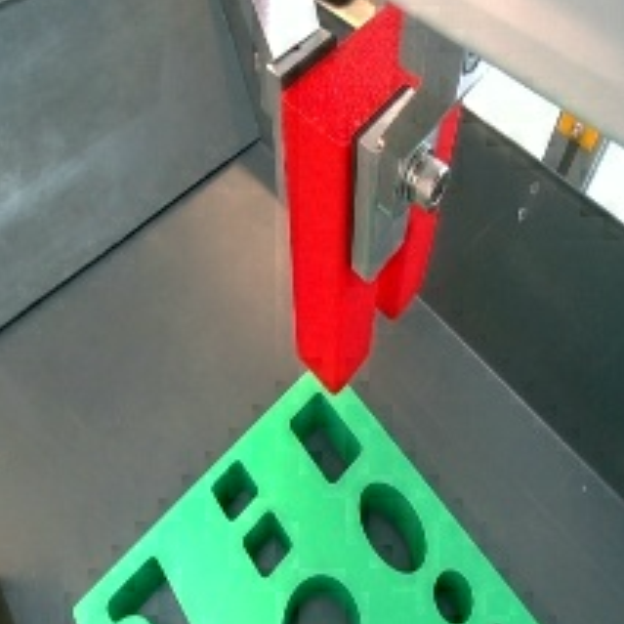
Seen from the camera, the red block at x=332, y=229 lies at a depth of 132 millimeters.
In this image, the depth of the surface at x=276, y=48 is roughly 124 millimeters.
The camera is separated from the surface at x=332, y=68 by 127 millimeters.
Between the surface at x=353, y=437 and the surface at x=376, y=616, the lens is nearest to the surface at x=376, y=616.
The camera sees the surface at x=355, y=467 at a depth of 347 millimeters.
Looking through the camera, the surface at x=341, y=602 is about 337 millimeters away.
The surface at x=341, y=602 and the red block at x=332, y=229 are 273 millimeters apart.
